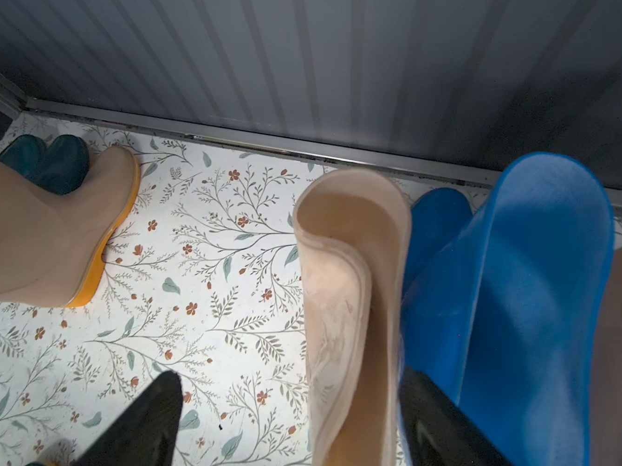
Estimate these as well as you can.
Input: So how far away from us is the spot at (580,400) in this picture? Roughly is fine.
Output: approx. 13 centimeters
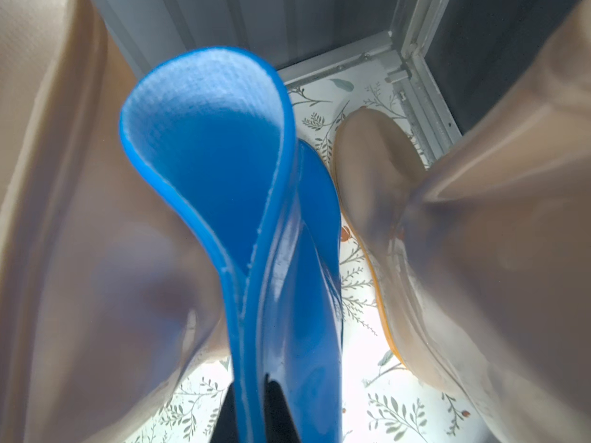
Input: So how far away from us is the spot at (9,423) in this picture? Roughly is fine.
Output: approx. 8 centimeters
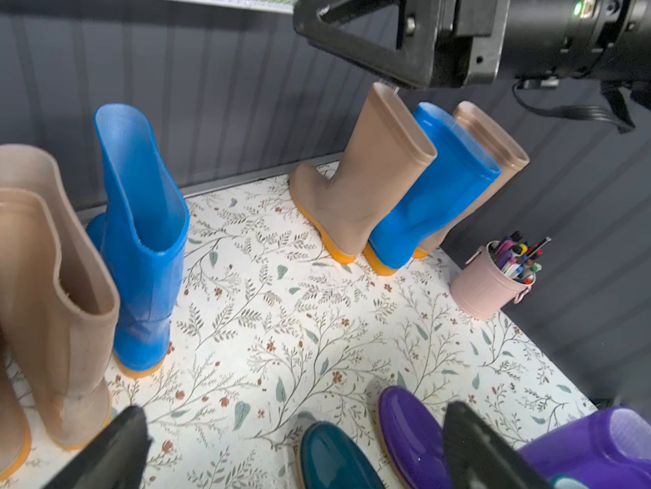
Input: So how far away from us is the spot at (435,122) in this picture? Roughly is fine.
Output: approx. 55 centimeters
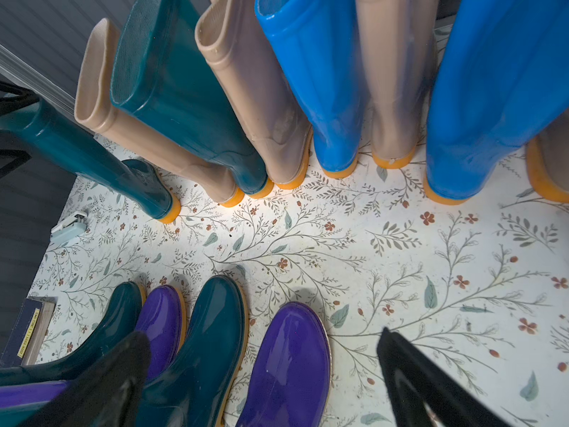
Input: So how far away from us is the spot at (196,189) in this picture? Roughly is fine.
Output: approx. 50 centimeters
